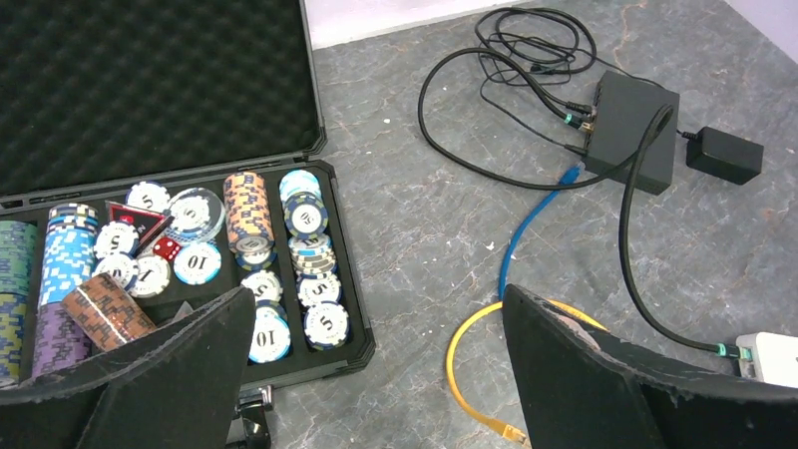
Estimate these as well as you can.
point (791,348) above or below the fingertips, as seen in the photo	below
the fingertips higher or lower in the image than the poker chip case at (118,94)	lower
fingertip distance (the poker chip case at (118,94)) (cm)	38.7
